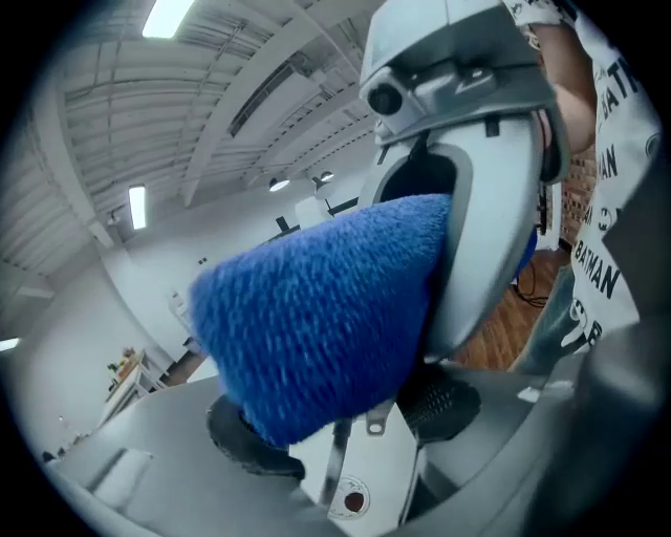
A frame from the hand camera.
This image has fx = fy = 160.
Please tell me the depth of point <277, 143> as seen from the camera. Report lengths in mm.
2628 mm

Camera-to-point <218, 221> range, in mm?
3050 mm

Quick one: depth of point <389, 313>, in mm?
47 mm

Does point <426, 133> appear closer to the camera than point <389, 382> in this picture? Write 1 for yes and 0 for no.
0

What is the distance between the camera and point <424, 344>, in mm?
61 mm

Tell me how far into the scene point <356, 144> sits, measured from the camera. Report lengths in mm.
3890 mm

